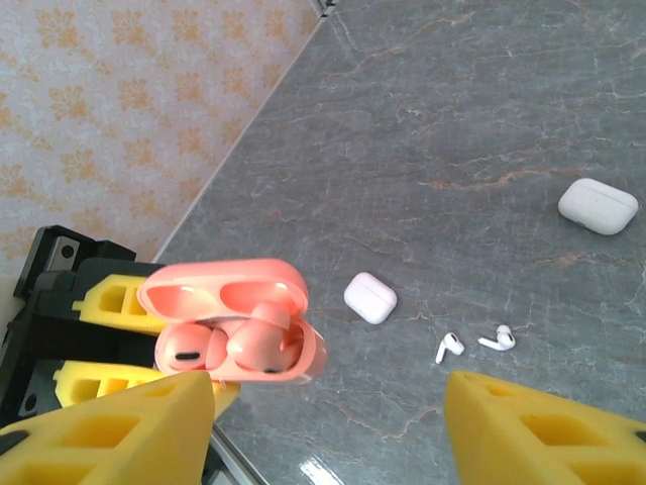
To back away from the glossy white charging case at (598, 206), should the gripper move toward the right or left side of the image?
Left.
If this image is rotated 90 degrees counterclockwise, would the earbud at (506, 341) end up above or below the gripper?
Above.
